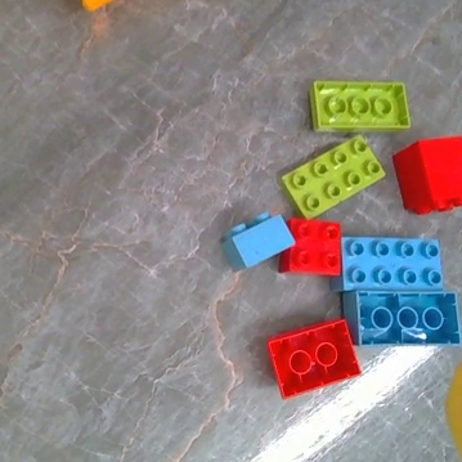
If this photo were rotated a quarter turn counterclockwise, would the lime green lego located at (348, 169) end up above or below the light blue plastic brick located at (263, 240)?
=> above
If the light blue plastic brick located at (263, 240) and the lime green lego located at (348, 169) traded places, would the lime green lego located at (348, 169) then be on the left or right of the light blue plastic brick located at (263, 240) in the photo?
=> left
